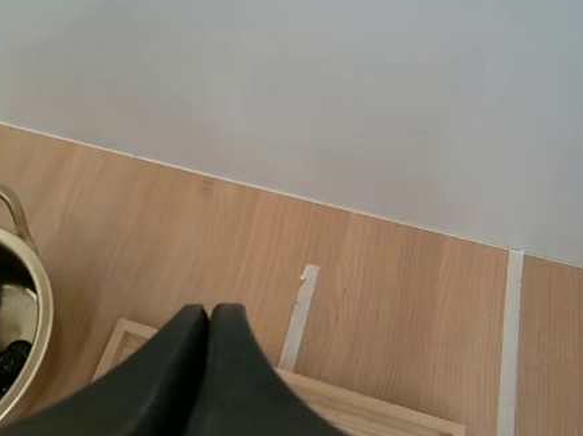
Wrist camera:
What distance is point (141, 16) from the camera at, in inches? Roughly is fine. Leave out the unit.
12
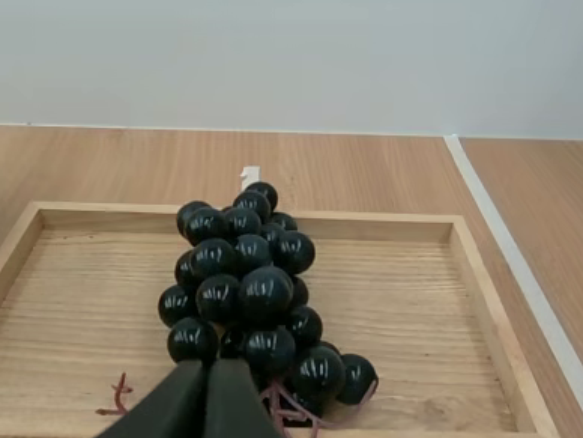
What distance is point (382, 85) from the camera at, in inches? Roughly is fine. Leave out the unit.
18
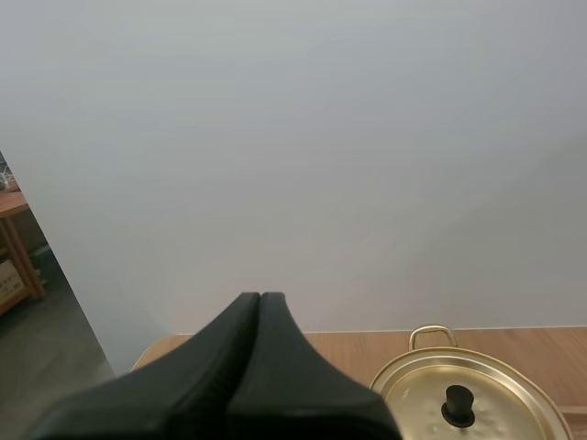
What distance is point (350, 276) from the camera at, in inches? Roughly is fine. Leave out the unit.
20
